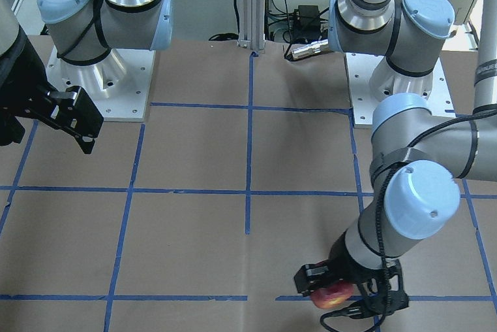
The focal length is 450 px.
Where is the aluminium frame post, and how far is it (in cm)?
(252, 4), 108.8 cm
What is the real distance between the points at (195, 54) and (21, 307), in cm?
72.7
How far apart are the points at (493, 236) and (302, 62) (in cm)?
62.8
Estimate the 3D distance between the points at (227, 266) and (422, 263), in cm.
38.6
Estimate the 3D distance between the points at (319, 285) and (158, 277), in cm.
33.9
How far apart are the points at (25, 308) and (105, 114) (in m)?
0.47
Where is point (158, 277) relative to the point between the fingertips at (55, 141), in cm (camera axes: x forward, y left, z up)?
28.9, -5.3, -20.3
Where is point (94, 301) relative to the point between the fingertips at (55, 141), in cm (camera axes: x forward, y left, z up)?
25.8, 5.7, -24.4
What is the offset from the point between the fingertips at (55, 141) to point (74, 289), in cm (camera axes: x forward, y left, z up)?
26.5, 9.6, -22.3
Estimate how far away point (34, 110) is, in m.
0.49
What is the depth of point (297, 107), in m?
1.10
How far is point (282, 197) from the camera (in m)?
0.97
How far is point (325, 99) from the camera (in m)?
1.11
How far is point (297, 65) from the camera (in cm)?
116.0
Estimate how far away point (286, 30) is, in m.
2.22
